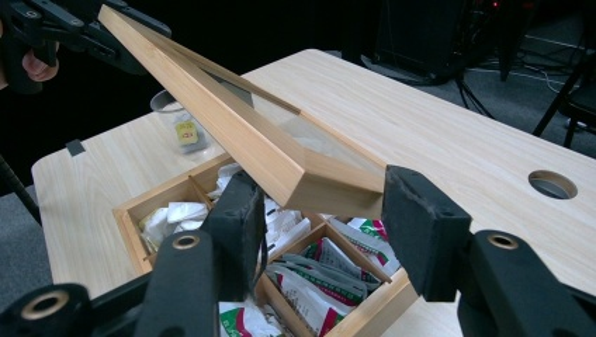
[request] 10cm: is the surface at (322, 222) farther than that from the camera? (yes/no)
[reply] Yes
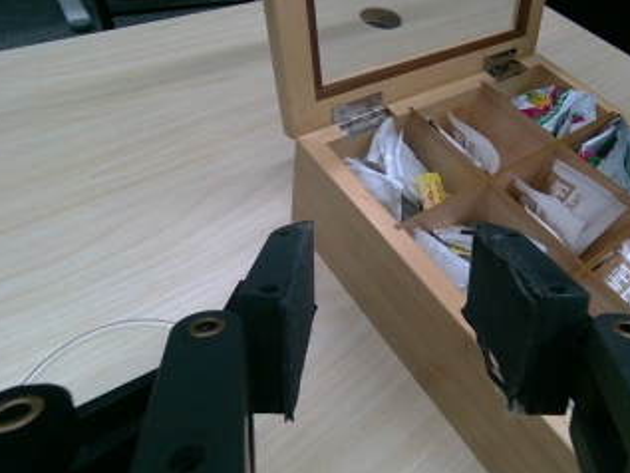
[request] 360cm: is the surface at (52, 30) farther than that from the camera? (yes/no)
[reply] No
